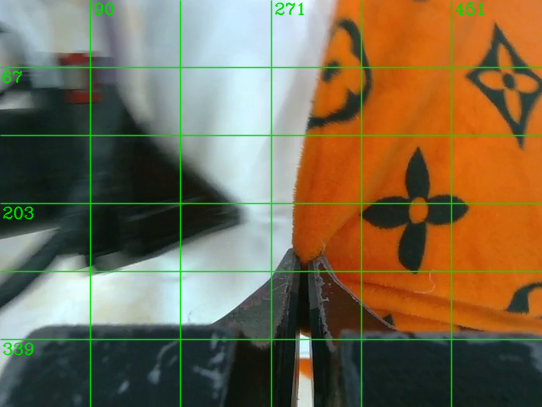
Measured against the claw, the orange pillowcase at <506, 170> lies right.
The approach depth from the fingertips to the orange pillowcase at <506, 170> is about 9.0 centimeters.
